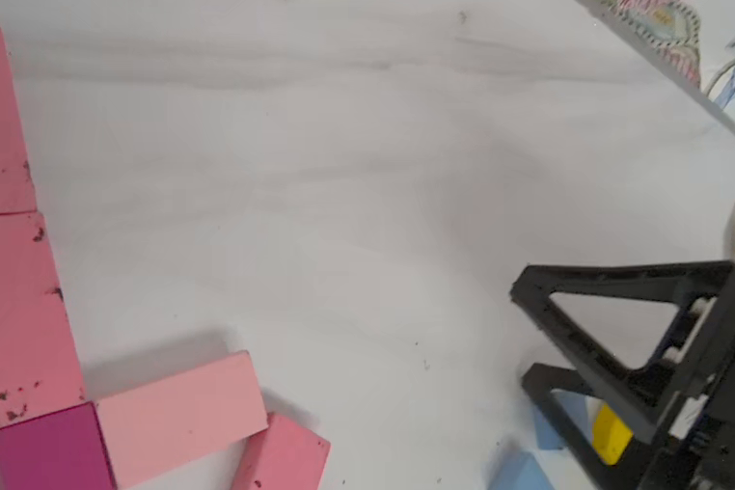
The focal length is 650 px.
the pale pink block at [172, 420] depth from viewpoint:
0.224 metres
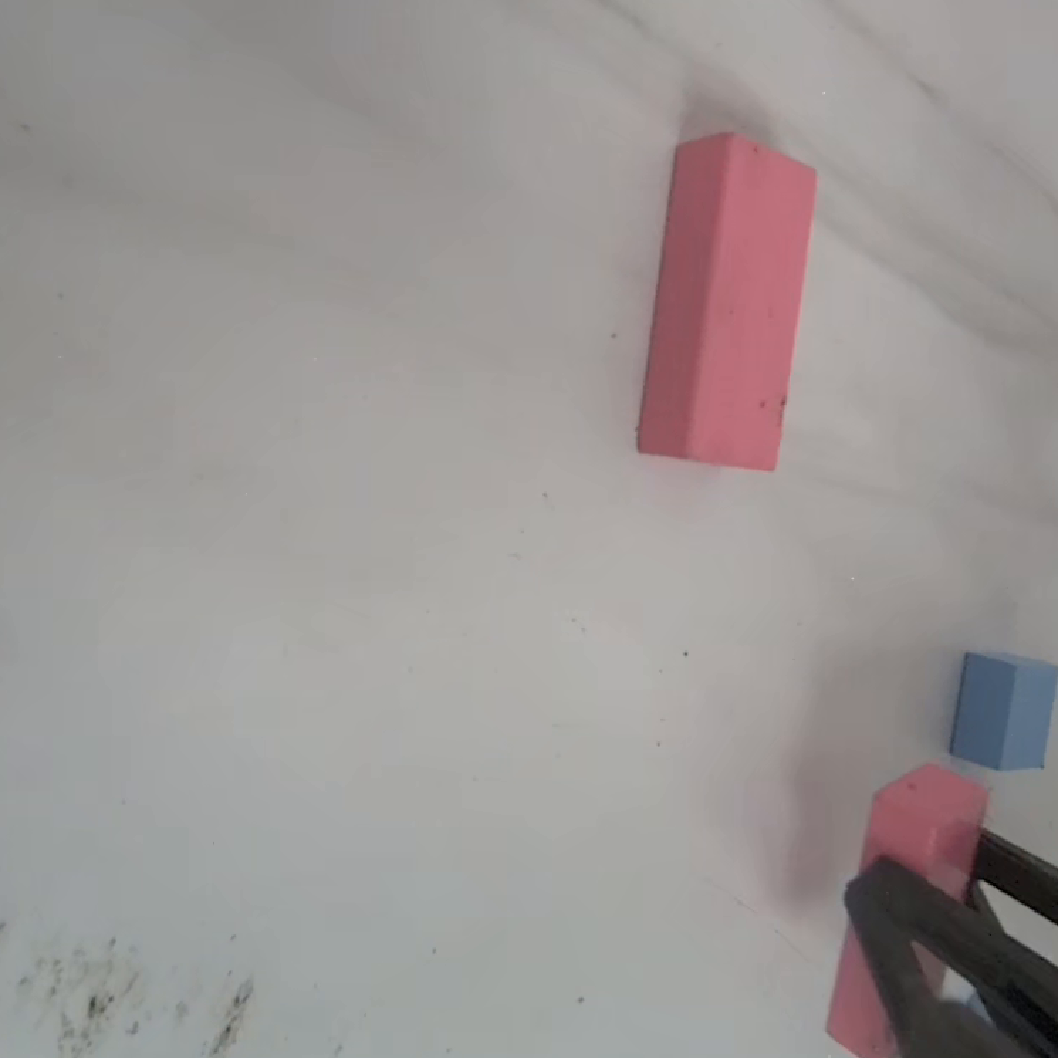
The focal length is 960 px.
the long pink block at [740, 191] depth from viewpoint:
0.186 metres
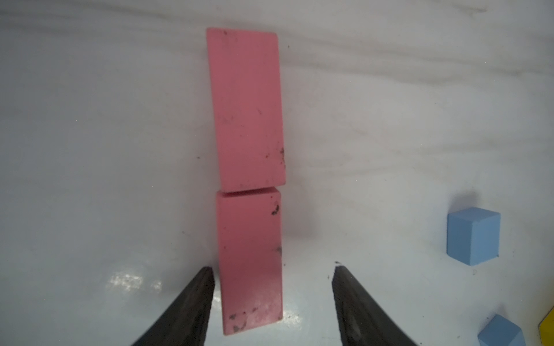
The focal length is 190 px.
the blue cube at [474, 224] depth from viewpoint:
0.123 metres
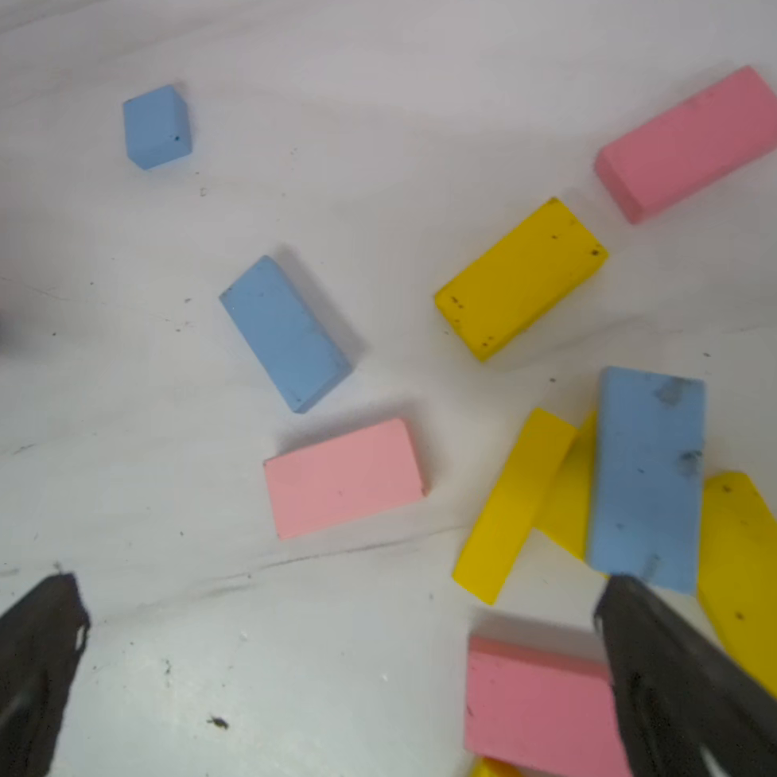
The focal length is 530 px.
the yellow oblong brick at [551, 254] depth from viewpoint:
0.205 metres
